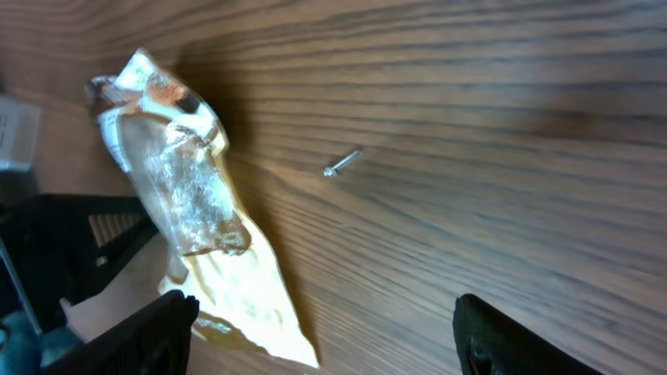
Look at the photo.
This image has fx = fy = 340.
Is the target, the packet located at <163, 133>, left or right of where the fingers are?
Answer: Going by the photo, left.
In this camera frame, is the packet above or below where the gripper is pointing, i.e. should it move up or down?
Answer: Up.
does the small screw located at <331, 170> fall within 5cm of gripper tips
Answer: No.
Tell me the along-axis distance from the gripper's tips to the packet.
Answer: 11.1cm more.
